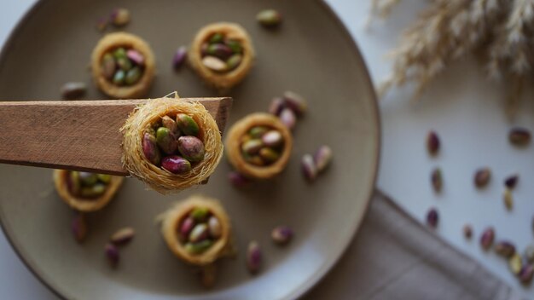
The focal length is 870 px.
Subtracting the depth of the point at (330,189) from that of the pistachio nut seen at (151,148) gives -144 mm.
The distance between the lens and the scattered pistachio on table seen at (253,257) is 540 mm.
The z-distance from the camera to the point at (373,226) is 564 mm.
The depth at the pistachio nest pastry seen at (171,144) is 411 mm.
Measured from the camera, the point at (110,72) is 524 mm away.
